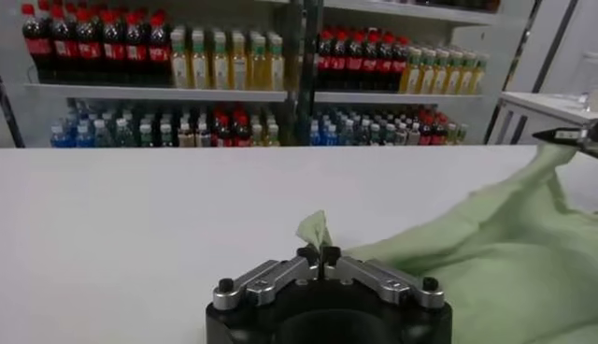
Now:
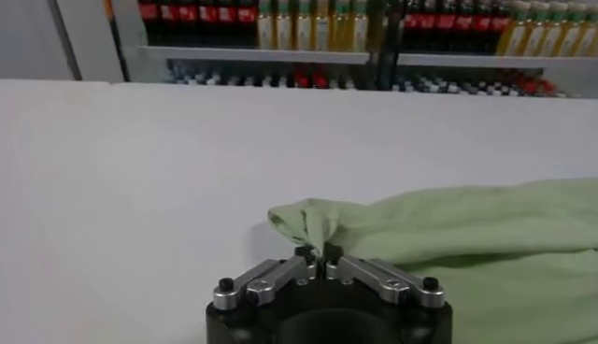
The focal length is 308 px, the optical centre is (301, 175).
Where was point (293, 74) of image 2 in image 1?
[213, 111]
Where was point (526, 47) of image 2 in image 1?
[422, 86]
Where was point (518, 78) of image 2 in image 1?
[418, 111]
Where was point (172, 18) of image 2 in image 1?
[70, 54]
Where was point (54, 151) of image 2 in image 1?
out of view
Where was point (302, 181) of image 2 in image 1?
[211, 270]
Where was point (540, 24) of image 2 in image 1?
[430, 68]
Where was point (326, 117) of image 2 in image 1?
[239, 181]
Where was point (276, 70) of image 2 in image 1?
[194, 106]
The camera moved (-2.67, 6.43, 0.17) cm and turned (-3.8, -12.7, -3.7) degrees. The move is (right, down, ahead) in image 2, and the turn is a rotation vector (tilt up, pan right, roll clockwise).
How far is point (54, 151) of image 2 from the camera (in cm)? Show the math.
Match in image 1: out of view, so can't triangulate
Depth by eye ≈ 35.9 cm
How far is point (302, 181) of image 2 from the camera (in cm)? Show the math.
Match in image 1: (211, 270)
Lens distortion: small
With the camera's turn undone = (211, 270) rotated by (3.8, 12.7, 3.7) degrees = (278, 241)
Parallax in y = 241 - 181 = 60 px
Pixels from centre = 241 - 175 = 66 px
Depth = (focal length × move down - pixels from centre × move ahead) / parallax = (308 × 6.43 - 66 × 0.17) / 60 = (1980.44 - 11.22) / 60 = 1969.22 / 60 = 32.8 cm
